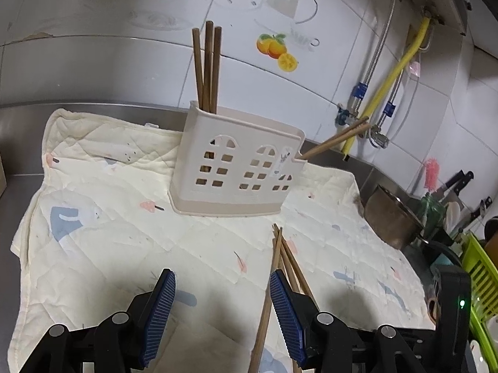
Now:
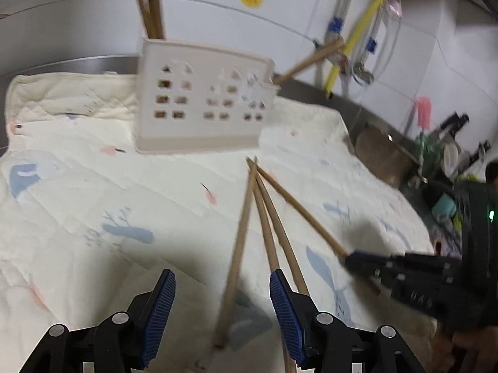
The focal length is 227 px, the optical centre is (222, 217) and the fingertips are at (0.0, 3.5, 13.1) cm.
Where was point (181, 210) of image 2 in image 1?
[217, 276]
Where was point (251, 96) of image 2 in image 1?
[282, 170]
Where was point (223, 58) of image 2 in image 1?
[264, 135]
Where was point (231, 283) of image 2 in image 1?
[259, 341]
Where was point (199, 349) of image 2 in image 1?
out of view
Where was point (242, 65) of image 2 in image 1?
[279, 143]
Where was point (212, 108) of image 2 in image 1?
[248, 180]
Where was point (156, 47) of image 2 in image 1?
[206, 119]
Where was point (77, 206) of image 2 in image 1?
[123, 262]
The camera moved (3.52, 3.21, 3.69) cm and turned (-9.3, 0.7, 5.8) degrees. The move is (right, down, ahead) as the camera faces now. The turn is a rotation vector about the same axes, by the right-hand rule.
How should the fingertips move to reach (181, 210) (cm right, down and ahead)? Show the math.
Match in image 1: (217, 276)
Lens distortion: small
With the camera's turn undone = (217, 276) rotated by (9.3, -0.7, -5.8) degrees = (218, 238)
Shift in x = 218 − 181 = 37 px
Pixels from centre = 218 − 222 = -4 px
Depth = (focal length × move right − pixels from centre × move ahead) / shift = (227 × 3.52 − (-4) × 3.69) / 37 = (799.04 − (-14.76)) / 37 = 813.8 / 37 = 22.0 cm
Right of the camera = (x − centre x) × depth / focal length = (181 − 222) × 22.0 / 227 = -4.0 cm
Down from the camera = (y − centre y) × depth / focal length = (210 − 217) × 22.0 / 227 = -0.7 cm
From the fingertips = (right, down, depth) − fingertips = (-4.0, -0.7, 22.0) − (0.0, 3.5, 13.1) = (-4.0, -4.2, 8.9) cm
Is that point where the fingertips would close? no
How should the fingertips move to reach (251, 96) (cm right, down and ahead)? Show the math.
Match in image 1: (282, 170)
Lens distortion: too large to triangulate
Depth by eye ≈ 26.7 cm
Right of the camera ≈ 3.8 cm
Down from the camera ≈ -15.9 cm
From the fingertips = (right, down, depth) − fingertips = (3.8, -15.9, 26.7) − (0.0, 3.5, 13.1) = (3.8, -19.4, 13.6) cm
Is that point where the fingertips would close? no
